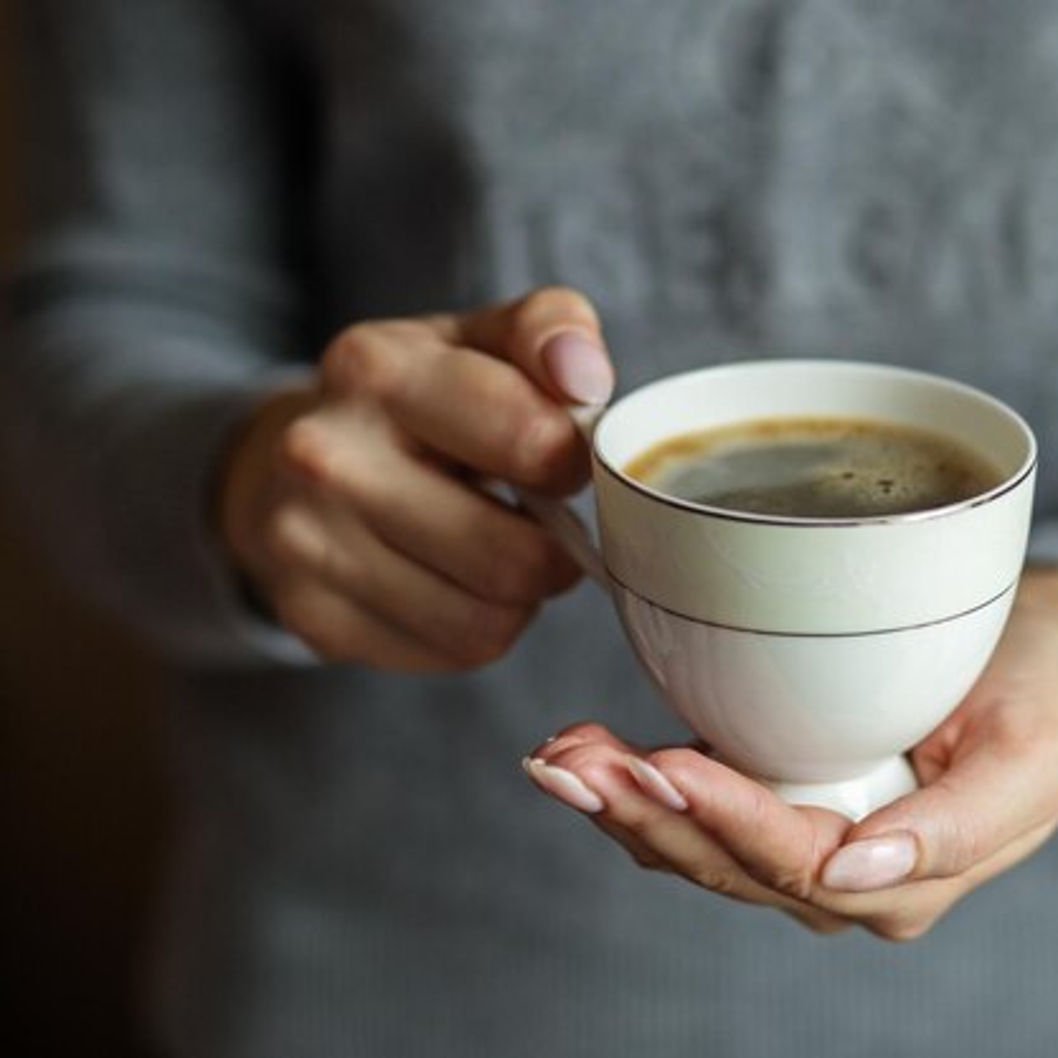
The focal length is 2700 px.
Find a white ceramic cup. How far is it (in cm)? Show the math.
Location: (808, 589)
Endpoints: (600, 422), (960, 696)
Size in pixels = √((960 - 600)² + (696 - 422)²) = 452 px
Real size ≈ 9.0 cm
Depth = focal length · real size / size in pixels = 2700 · 9.0 / 452 = 53.8 cm
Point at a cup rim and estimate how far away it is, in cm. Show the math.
Location: (825, 521)
Endpoints: (592, 450), (1033, 450)
Size in pixels = 1033 - 592 = 441 px
Real size ≈ 8.8 cm
Depth = focal length · real size / size in pixels = 2700 · 8.8 / 441 = 53.9 cm
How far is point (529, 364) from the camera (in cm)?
57.7
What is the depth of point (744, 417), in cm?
58.9
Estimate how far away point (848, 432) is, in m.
0.588
